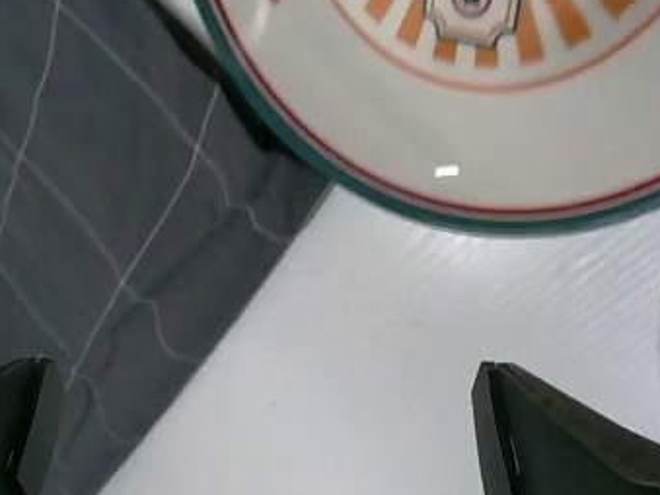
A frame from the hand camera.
Find the distance between point (119, 182) and the camera. No need to be exact.
It's 35 cm away.
Which is further into the scene, point (477, 123) or point (185, 129)?
It would be point (185, 129).
Distance, point (36, 486) to point (380, 369)? No need to be exact.
Around 18 cm, point to point.
Camera distance of point (36, 486)? No need to be exact.
The depth is 14 cm.
